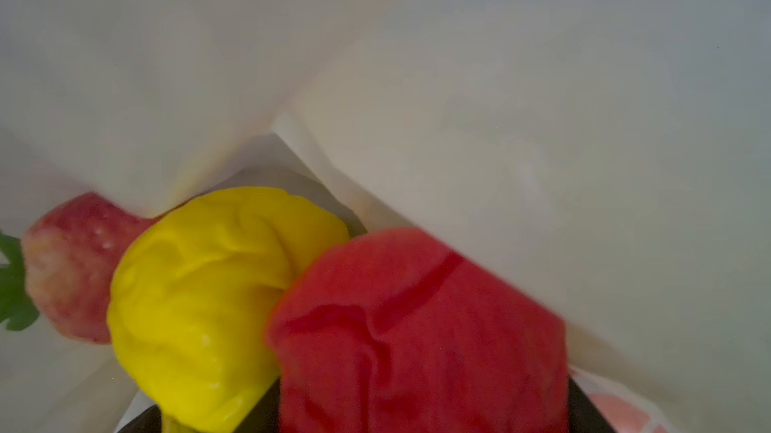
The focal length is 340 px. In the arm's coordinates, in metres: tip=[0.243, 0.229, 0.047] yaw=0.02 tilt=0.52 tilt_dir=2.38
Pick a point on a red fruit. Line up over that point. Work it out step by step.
Red fruit: at (423, 320)
Going straight down, the gripper lands at: (421, 372)
Gap right in the picture ≈ 0.007 m
Gap up in the picture ≈ 0.024 m
Picture right, in the arm's axes = (cos(yaw), sin(yaw)) = (cos(0.02), sin(0.02)) = (1.000, 0.020)
Picture up, in the arm's axes = (-sin(yaw), cos(yaw)) = (-0.020, 1.000)
Move = gap right × picture right + gap up × picture up = 0.007 × (1.000, 0.020) + 0.024 × (-0.020, 1.000) = (0.007, 0.024) m
Goal = tip + move = (0.243, 0.229) + (0.007, 0.024) = (0.250, 0.253) m
Distance to move = √(0.007² + 0.024²) = 0.025 m
Already lined up (within 0.02 m)? 0.025 ≥ 0.02, so no
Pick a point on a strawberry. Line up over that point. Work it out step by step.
Strawberry: at (70, 267)
Going straight down, the gripper lands at: (421, 372)
Gap right in the picture ≈ -0.120 m
Gap up in the picture ≈ 0.019 m
Picture right, in the arm's axes = (cos(yaw), sin(yaw)) = (cos(0.02), sin(0.02)) = (1.000, 0.020)
Picture up, in the arm's axes = (-sin(yaw), cos(yaw)) = (-0.020, 1.000)
Move = gap right × picture right + gap up × picture up = -0.120 × (1.000, 0.020) + 0.019 × (-0.020, 1.000) = (-0.120, 0.017) m
Goal = tip + move = (0.243, 0.229) + (-0.120, 0.017) = (0.123, 0.246) m
Distance to move = √((-0.120)² + 0.017²) = 0.121 m
Already lined up (within 0.02 m)? 0.121 ≥ 0.02, so no
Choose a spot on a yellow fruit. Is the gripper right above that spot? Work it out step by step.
Yellow fruit: at (202, 304)
Going straight down, the gripper lands at: (421, 372)
Gap right in the picture ≈ -0.048 m
Gap up in the picture ≈ 0.022 m
Picture right, in the arm's axes = (cos(yaw), sin(yaw)) = (cos(0.02), sin(0.02)) = (1.000, 0.020)
Picture up, in the arm's axes = (-sin(yaw), cos(yaw)) = (-0.020, 1.000)
Move = gap right × picture right + gap up × picture up = -0.048 × (1.000, 0.020) + 0.022 × (-0.020, 1.000) = (-0.048, 0.021) m
Goal = tip + move = (0.243, 0.229) + (-0.048, 0.021) = (0.195, 0.250) m
Distance to move = √((-0.048)² + 0.021²) = 0.052 m
Lined up (within 0.02 m)? 0.052 ≥ 0.02, so no
